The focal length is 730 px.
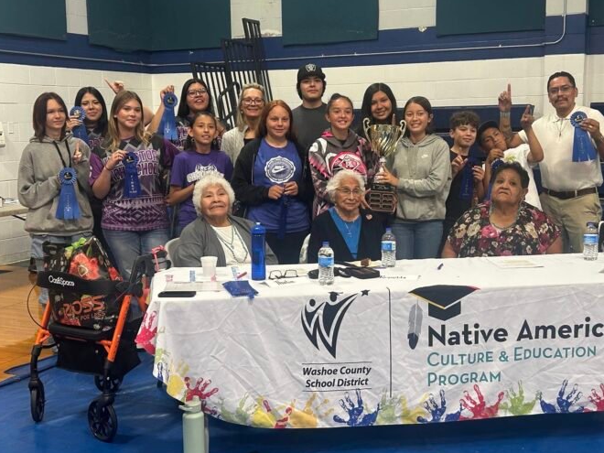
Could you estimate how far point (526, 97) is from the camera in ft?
21.8

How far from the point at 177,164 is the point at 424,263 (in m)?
1.49

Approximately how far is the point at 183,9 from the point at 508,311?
20.0ft

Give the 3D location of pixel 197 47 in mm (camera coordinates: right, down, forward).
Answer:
(-1131, -1936, 7908)

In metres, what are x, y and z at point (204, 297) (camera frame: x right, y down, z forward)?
(-0.37, 0.27, 2.76)

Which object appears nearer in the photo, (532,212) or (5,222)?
(532,212)

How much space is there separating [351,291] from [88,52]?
5468 millimetres

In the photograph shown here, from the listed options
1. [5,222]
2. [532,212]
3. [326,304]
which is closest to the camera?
[326,304]

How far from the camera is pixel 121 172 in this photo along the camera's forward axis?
393cm

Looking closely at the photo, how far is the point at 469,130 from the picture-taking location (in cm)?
421

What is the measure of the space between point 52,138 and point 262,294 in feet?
6.47

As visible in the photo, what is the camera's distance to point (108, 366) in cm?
301

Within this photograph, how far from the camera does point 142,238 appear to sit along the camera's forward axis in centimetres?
405

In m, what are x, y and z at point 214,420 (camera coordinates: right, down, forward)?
(-0.38, 0.84, 3.19)

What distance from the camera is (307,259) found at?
3524 mm

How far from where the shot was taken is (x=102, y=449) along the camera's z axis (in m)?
2.94

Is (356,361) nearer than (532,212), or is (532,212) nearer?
(356,361)

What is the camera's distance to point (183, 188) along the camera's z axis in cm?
399

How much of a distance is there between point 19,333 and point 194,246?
1912 millimetres

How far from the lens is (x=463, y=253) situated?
3.58 metres

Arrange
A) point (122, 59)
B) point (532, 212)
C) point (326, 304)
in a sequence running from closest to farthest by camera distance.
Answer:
point (326, 304)
point (532, 212)
point (122, 59)

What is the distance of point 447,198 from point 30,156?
2.37 m

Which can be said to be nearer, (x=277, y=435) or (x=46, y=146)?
(x=277, y=435)
